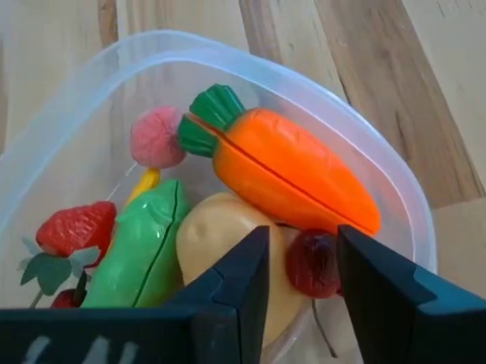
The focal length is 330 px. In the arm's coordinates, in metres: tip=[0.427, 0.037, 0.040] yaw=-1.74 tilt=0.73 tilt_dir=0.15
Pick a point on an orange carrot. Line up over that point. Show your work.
Orange carrot: at (291, 171)
Where the gripper would land: (309, 240)
Gap right in the picture ~ -0.004 m
Gap up in the picture ~ 0.022 m
Picture right, in the arm's axes = (cos(yaw), sin(yaw)) = (cos(-1.74), sin(-1.74)) = (-0.168, -0.986)
Picture up, in the arm's axes = (-sin(yaw), cos(yaw)) = (0.986, -0.168)
Move = gap right * picture right + gap up * picture up = -0.004 * (-0.168, -0.986) + 0.022 * (0.986, -0.168) = (0.022, 0.000) m
New position = tip + move = (0.427, 0.037) + (0.022, 0.000) = (0.449, 0.037) m
Distance to move = sqrt(0.022**2 + 0.000**2) = 0.022 m
Already lined up (within 0.02 m)? 0.022 >= 0.02, so no
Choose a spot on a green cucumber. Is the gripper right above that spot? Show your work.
Green cucumber: at (140, 256)
Where the gripper would land: (309, 240)
Gap right in the picture ~ -0.060 m
Gap up in the picture ~ -0.005 m
Picture right, in the arm's axes = (cos(yaw), sin(yaw)) = (cos(-1.74), sin(-1.74)) = (-0.168, -0.986)
Picture up, in the arm's axes = (-sin(yaw), cos(yaw)) = (0.986, -0.168)
Move = gap right * picture right + gap up * picture up = -0.060 * (-0.168, -0.986) + (-0.005) * (0.986, -0.168) = (0.005, 0.060) m
New position = tip + move = (0.427, 0.037) + (0.005, 0.060) = (0.432, 0.097) m
Distance to move = sqrt(0.005**2 + 0.060**2) = 0.060 m
Lined up (within 0.02 m)? 0.060 >= 0.02, so no
